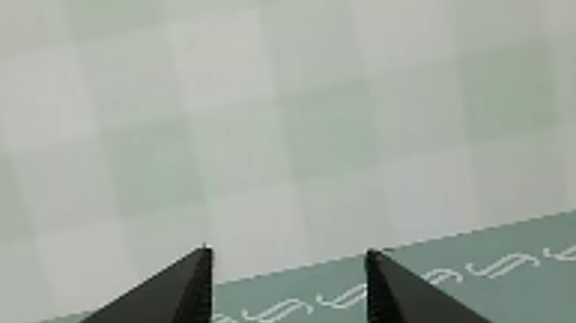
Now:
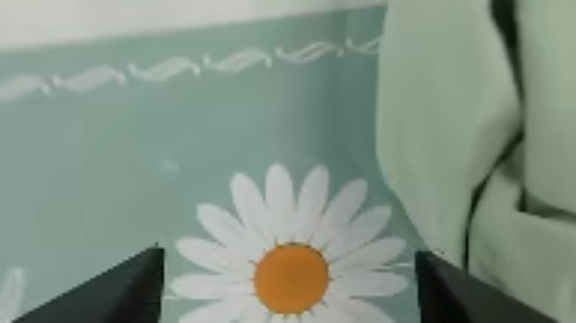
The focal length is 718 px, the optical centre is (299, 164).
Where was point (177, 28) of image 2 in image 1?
[74, 314]
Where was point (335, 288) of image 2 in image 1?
out of view
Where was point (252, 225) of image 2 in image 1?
out of view
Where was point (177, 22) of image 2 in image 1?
[73, 308]
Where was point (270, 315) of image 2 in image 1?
out of view
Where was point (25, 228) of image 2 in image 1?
out of view
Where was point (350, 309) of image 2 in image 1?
out of view
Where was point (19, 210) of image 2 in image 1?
out of view
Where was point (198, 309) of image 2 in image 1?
out of view
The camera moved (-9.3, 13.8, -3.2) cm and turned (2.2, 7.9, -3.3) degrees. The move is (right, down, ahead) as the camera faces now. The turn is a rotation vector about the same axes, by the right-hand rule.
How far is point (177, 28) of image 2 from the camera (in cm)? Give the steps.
Match in image 1: (74, 314)
Lens distortion: small
With the camera's turn undone = (74, 314) rotated by (-2.2, -7.9, 3.3) degrees = (-53, 335)
Disparity in y = 335 - 28 = 307 px
Pixels from centre = 335 - 164 = 171 px
Depth = (focal length * move down - pixels from centre * move ahead) / disparity = (718 * 13.8 - 171 * (-3.2)) / 307 = (9908.4 - (-547.2)) / 307 = 10455.6 / 307 = 34.1 cm
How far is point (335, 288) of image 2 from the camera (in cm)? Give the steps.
Match in image 1: out of view, so can't triangulate
Depth ≈ 36.8 cm
